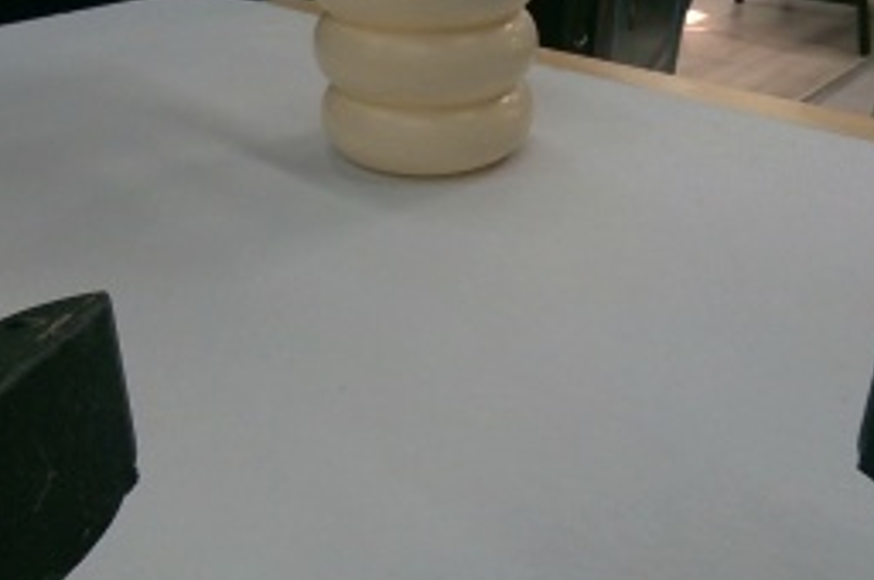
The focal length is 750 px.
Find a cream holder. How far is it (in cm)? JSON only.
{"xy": [425, 52], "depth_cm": 30.4}
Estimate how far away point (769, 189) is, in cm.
33.0
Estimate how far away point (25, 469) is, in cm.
7.0
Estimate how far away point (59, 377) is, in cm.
7.6
